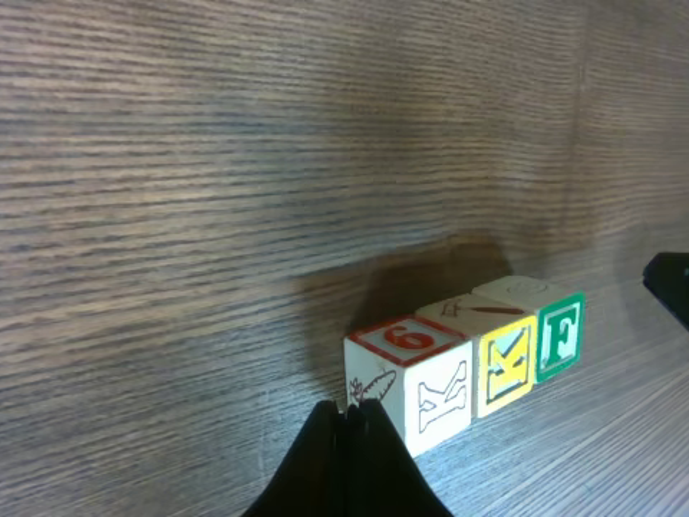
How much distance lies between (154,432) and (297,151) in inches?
3.36

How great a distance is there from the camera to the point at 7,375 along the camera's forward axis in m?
0.10

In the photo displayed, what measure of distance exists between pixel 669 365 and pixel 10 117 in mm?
379

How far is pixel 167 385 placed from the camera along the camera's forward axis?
4.83 inches

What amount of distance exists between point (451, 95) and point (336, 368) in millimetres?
101

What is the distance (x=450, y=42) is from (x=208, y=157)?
9.2 cm

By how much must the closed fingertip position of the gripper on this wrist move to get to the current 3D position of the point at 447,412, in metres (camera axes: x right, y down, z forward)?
(0.031, 0.013, 0.046)

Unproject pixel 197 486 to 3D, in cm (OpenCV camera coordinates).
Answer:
(-4.2, 6.5, 13.2)

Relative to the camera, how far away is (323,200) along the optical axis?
139mm

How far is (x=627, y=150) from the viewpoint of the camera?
234mm

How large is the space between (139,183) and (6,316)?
1.59 inches

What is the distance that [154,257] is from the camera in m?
0.12

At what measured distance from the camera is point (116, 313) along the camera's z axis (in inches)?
4.44

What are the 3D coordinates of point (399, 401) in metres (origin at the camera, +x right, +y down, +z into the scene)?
(0.016, 0.040, 0.132)

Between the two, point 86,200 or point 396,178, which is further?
point 396,178

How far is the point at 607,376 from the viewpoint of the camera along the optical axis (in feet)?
0.86

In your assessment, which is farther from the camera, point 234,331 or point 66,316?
point 234,331

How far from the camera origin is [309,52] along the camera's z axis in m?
0.13

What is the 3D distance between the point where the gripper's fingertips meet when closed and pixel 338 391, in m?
0.06

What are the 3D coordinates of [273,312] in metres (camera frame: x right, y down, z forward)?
(-0.021, 0.016, 0.136)

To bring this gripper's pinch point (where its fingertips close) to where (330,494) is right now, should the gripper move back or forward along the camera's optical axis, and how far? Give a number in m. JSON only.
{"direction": "back", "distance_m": 0.023}

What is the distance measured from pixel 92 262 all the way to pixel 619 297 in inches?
10.14

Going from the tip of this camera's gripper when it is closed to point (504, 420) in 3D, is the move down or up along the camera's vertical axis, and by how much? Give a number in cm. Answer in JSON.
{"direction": "down", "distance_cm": 4.0}

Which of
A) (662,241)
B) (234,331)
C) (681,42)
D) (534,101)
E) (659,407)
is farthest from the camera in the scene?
(659,407)

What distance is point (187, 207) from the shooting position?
0.387 ft

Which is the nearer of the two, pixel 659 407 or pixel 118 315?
pixel 118 315

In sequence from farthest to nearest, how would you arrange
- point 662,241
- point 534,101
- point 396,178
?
1. point 662,241
2. point 534,101
3. point 396,178
